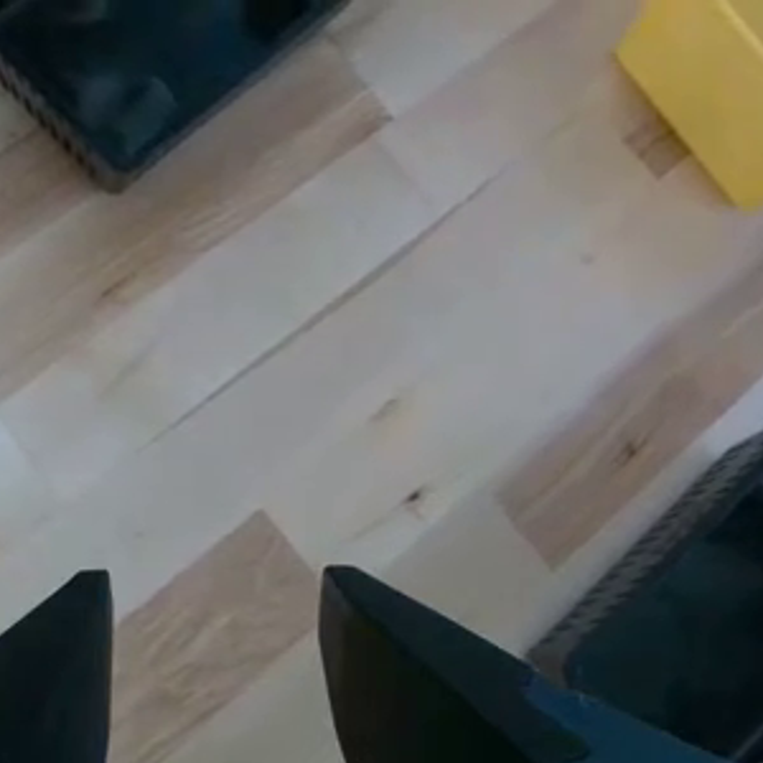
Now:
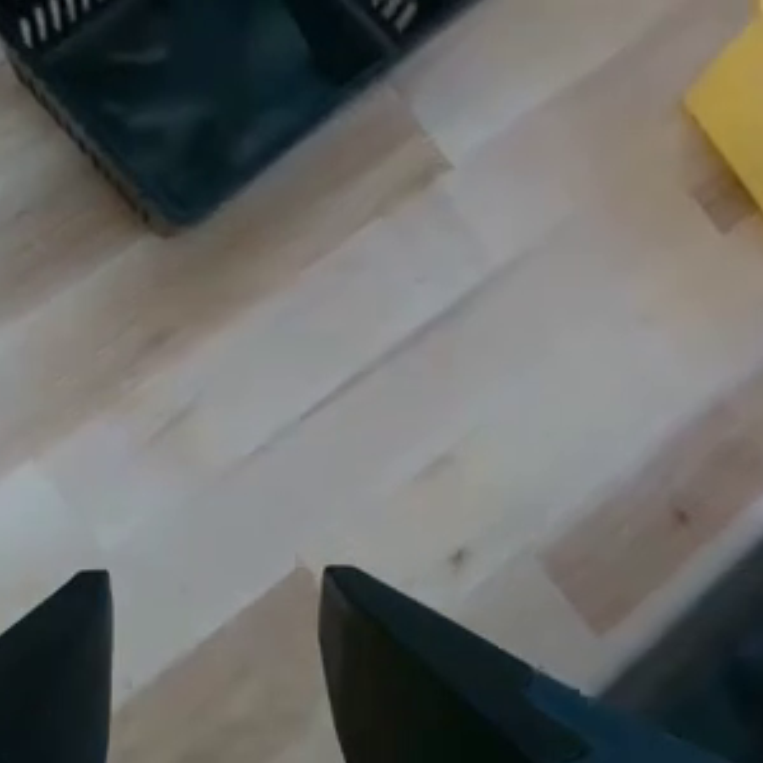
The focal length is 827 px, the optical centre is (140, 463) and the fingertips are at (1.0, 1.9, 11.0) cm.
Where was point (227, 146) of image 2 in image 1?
[170, 102]
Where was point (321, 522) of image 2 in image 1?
[278, 468]
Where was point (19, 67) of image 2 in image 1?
out of view
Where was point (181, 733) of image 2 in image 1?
[145, 674]
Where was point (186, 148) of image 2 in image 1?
[129, 104]
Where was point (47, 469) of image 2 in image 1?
[5, 421]
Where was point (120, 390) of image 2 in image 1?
[75, 341]
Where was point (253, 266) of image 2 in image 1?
[200, 218]
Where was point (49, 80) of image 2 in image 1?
out of view
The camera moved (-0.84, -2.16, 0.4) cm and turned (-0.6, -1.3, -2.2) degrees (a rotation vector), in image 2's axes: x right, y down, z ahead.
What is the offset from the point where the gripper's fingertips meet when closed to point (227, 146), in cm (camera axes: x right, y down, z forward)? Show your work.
Match in image 1: (170, 102)
Lens distortion: small
With the camera's turn undone = (170, 102) rotated by (0.6, 1.3, 2.2) degrees = (203, 93)
Parallax in y = 93 - 146 = -53 px
Pixels from centre = 93 - 463 = -370 px
Depth = (focal length * move down - pixels from centre * move ahead) / parallax = (827 * (-2.16) - (-370) * 0.4) / (-53) = (-1786.32 - (-148)) / (-53) = -1638.32 / (-53) = 30.9 cm
Right of the camera = (x - centre x) * depth / focal length = (227 - 140) * 30.9 / 827 = 3.3 cm
Down from the camera = (y - centre y) * depth / focal length = (146 - 463) * 30.9 / 827 = -11.8 cm
Offset = (right, down, depth) - fingertips = (3.3, -11.8, 30.9) - (1.0, 1.9, 11.0) = (2.3, -13.7, 19.9) cm
Would the fingertips close on that exact spot? no
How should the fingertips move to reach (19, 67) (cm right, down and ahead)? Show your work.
Match in image 1: out of view, so can't triangulate
Depth: about 29.6 cm
Right of the camera = (x - centre x) * depth / focal length = (19 - 140) * 29.6 / 827 = -4.3 cm
Down from the camera = (y - centre y) * depth / focal length = (67 - 463) * 29.6 / 827 = -14.2 cm
Offset = (right, down, depth) - fingertips = (-4.3, -14.2, 29.6) - (1.0, 1.9, 11.0) = (-5.3, -16.1, 18.6) cm
Would the fingertips close on that exact spot? no
